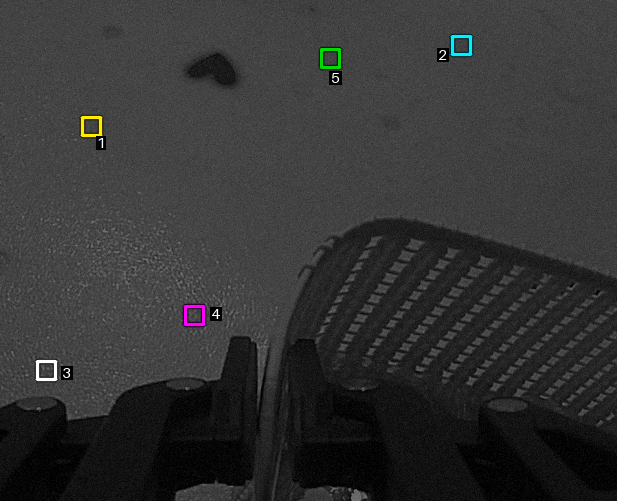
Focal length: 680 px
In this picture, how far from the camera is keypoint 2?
Along the camera's viewing axis, keypoint 2 is 17.6 inches out.
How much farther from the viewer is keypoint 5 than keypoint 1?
The offset in depth of keypoint 5 relative to keypoint 1 is 3.1 inches.
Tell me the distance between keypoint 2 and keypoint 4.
The vector from keypoint 2 to keypoint 4 has a length of 11.1 inches.
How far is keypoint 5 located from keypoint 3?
A straight line from keypoint 5 to keypoint 3 would be 9.8 inches long.
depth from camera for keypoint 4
Keypoint 4 is at a depth of 11.1 inches.
